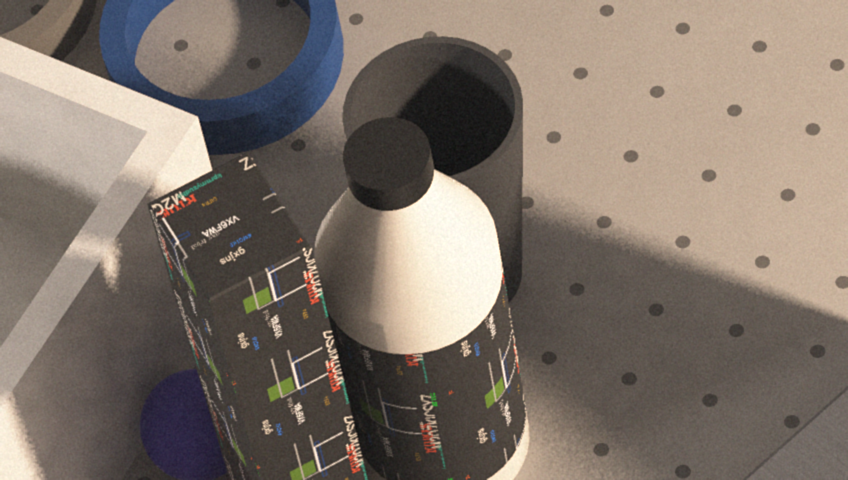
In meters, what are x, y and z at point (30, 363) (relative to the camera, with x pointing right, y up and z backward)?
(-0.140, -0.044, -1.394)

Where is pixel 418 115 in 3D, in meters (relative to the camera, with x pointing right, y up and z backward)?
(-0.002, 0.047, -1.491)

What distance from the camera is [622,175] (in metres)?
1.555

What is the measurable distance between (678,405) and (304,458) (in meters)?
0.171

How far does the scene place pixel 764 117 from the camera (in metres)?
1.563

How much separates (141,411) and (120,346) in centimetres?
3.8

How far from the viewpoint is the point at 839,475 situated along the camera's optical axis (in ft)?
4.781

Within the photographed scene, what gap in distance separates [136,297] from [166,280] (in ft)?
0.073

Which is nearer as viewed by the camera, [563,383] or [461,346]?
[461,346]

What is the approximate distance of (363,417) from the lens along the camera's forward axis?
144.2 centimetres

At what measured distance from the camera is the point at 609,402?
149.9cm

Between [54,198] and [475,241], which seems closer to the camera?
[475,241]

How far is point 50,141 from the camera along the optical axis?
149.2 centimetres

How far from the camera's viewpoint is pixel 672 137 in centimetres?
156.2

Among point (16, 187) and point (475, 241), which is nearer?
point (475, 241)

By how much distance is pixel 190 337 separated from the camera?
4.529 ft

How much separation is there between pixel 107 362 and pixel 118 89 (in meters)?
0.101
